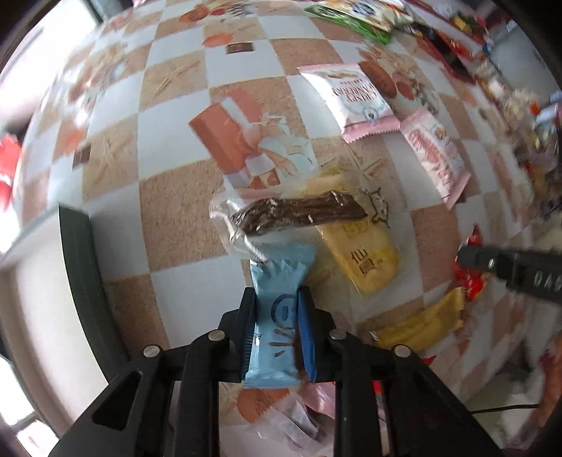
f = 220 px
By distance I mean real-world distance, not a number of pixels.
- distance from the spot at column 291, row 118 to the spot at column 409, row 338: 192 mm
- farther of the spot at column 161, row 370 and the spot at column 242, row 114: the spot at column 242, row 114
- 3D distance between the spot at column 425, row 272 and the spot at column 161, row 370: 190 mm
